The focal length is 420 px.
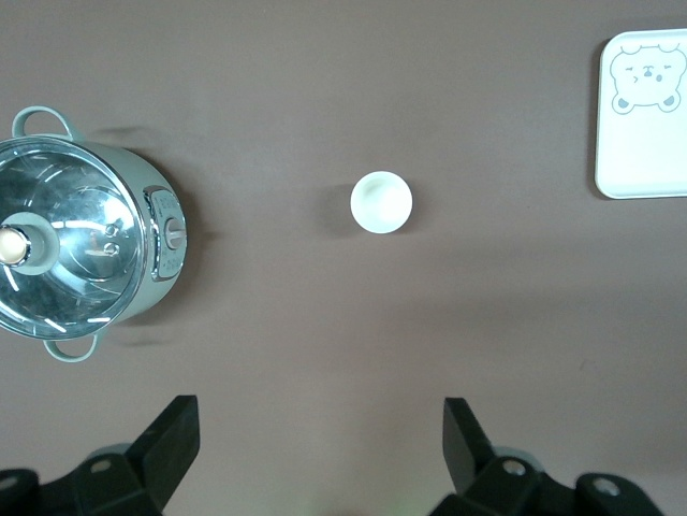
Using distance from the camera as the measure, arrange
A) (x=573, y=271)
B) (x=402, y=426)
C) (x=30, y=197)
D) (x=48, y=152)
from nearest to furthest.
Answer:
(x=48, y=152) < (x=30, y=197) < (x=573, y=271) < (x=402, y=426)

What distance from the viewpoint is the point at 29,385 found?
0.66 meters

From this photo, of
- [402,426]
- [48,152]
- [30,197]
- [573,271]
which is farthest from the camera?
[402,426]

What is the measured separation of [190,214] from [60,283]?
0.19m

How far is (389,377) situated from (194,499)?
0.38 m

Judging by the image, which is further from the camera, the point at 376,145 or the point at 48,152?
the point at 376,145

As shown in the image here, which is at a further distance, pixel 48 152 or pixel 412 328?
pixel 412 328

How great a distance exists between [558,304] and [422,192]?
0.868 feet

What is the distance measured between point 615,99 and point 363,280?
0.43 m

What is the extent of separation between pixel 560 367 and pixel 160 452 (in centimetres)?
64.7

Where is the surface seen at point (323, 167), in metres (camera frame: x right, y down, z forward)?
(-0.034, -0.137, 0.599)

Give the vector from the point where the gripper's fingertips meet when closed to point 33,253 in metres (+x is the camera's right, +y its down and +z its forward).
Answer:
(-0.325, -0.072, 0.277)

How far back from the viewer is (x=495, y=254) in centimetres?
61.0

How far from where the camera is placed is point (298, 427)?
658 mm

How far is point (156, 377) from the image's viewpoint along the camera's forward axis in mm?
652

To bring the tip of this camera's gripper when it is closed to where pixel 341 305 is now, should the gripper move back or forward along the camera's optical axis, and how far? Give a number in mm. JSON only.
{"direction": "forward", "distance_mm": 463}

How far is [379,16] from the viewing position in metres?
0.57

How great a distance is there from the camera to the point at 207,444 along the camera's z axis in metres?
0.67

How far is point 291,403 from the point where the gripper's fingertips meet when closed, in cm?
51.9

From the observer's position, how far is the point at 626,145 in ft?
1.89

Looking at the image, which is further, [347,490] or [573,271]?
[347,490]

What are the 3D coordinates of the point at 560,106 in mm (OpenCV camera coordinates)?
(299, -218, 578)

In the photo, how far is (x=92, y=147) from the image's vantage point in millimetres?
492

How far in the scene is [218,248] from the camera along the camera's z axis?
24.39 inches

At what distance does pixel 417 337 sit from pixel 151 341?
1.344ft

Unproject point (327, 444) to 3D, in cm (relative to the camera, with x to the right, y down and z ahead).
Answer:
(-3.0, 29.0, 66.1)

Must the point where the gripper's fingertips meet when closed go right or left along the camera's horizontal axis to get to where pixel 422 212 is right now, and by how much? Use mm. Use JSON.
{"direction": "right", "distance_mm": 120}
